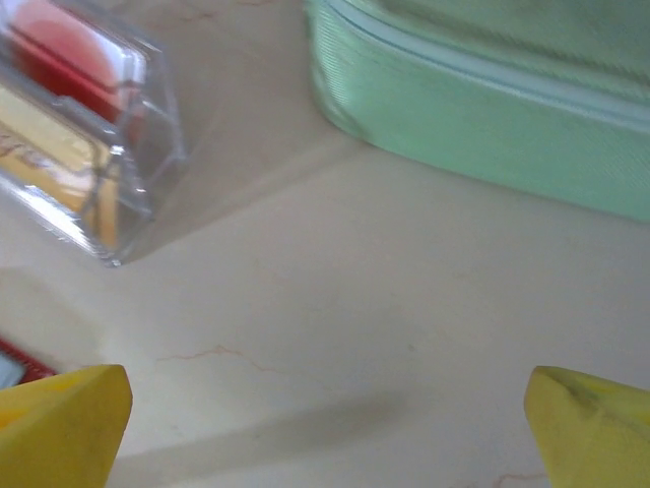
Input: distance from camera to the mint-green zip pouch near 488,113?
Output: 5.2 inches
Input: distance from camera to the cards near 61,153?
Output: 5.8 inches
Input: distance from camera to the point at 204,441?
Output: 6.9 inches
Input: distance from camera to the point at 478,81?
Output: 4.6 inches
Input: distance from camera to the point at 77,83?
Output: 5.7 inches
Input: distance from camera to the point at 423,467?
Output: 6.9 inches
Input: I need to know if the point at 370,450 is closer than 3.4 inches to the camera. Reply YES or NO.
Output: NO
